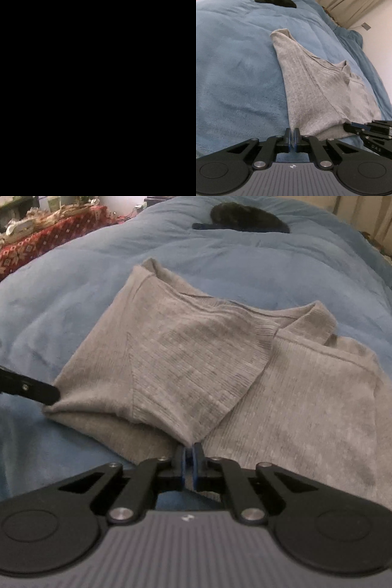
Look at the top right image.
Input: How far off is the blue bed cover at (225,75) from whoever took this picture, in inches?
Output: About 5.8 in.
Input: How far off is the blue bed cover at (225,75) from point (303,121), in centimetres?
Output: My estimate is 14.1 cm.
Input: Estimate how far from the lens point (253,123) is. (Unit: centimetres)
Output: Point (253,123) sits about 14.4 cm away.
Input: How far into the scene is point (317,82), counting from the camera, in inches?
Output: It's roughly 8.3 in from the lens.
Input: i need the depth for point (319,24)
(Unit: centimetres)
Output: Roughly 58.3 cm.
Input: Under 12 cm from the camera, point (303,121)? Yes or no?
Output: No
